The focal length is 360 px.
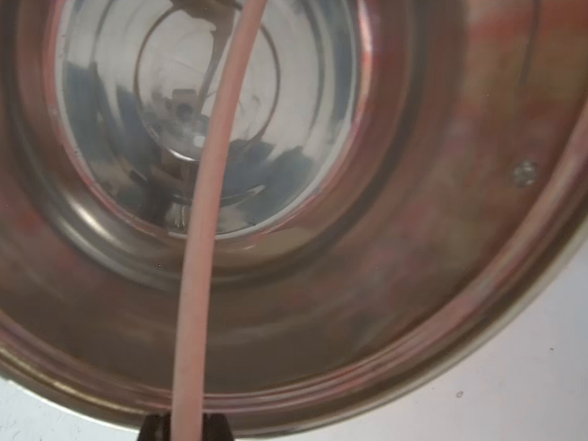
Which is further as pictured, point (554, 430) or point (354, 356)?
point (554, 430)

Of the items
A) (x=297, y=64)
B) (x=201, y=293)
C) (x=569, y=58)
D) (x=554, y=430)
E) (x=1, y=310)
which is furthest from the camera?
(x=554, y=430)

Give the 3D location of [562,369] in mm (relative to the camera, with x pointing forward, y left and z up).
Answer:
(344, -198, -109)

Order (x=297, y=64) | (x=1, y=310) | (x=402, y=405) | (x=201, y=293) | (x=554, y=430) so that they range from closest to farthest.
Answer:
(x=201, y=293), (x=1, y=310), (x=297, y=64), (x=402, y=405), (x=554, y=430)

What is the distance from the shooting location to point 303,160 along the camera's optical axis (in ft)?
0.782

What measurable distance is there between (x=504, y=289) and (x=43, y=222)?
0.659 ft

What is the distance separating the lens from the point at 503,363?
1.079ft

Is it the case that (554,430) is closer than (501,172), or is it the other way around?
(501,172)

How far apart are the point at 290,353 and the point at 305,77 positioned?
0.490 ft

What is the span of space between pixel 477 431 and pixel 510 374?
0.053 meters

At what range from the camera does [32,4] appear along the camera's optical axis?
0.158 m

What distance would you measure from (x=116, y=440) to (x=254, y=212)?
0.686 ft

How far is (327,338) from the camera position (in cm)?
16.4

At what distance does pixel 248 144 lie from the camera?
0.226 metres

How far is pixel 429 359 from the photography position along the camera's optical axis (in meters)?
0.153

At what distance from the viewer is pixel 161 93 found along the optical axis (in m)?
0.204

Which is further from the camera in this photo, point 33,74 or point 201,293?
point 33,74

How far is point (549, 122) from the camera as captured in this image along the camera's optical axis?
15.7 centimetres

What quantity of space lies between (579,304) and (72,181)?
37.0 centimetres

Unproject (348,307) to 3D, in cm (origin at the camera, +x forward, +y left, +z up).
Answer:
(17.3, -2.2, -3.7)

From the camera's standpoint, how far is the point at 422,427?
32.8 centimetres

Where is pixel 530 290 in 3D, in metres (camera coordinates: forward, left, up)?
(0.151, -0.078, -0.023)

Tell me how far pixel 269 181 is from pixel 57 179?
131 millimetres
